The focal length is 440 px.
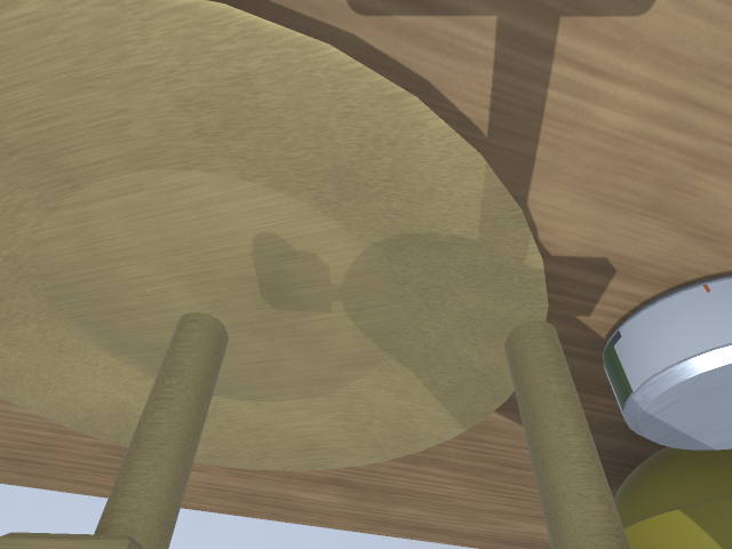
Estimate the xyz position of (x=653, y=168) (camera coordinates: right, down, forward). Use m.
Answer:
(0.089, -0.033, 0.136)

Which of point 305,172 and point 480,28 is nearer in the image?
point 480,28

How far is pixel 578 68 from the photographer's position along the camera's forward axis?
0.116m

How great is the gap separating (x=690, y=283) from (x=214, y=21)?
0.185 m

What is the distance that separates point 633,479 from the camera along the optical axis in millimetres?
254

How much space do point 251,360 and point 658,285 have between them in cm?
18.1

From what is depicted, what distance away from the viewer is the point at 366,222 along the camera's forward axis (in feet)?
0.483

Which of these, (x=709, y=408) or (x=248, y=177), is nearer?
(x=248, y=177)

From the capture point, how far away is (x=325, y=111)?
0.361ft

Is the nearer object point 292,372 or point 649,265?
point 649,265

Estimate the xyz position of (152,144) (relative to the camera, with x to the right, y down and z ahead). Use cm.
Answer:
(-6.3, -3.8, 12.9)

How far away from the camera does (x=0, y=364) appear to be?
20.4cm

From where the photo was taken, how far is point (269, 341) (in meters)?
0.203

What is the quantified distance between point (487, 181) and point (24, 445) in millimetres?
371

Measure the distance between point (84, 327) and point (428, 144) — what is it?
180mm

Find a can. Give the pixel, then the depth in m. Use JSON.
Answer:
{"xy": [677, 367], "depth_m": 0.157}

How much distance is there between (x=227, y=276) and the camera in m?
0.173

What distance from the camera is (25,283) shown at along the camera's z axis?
17.8 centimetres

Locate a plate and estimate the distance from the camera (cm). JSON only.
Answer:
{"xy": [248, 231], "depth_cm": 15.6}
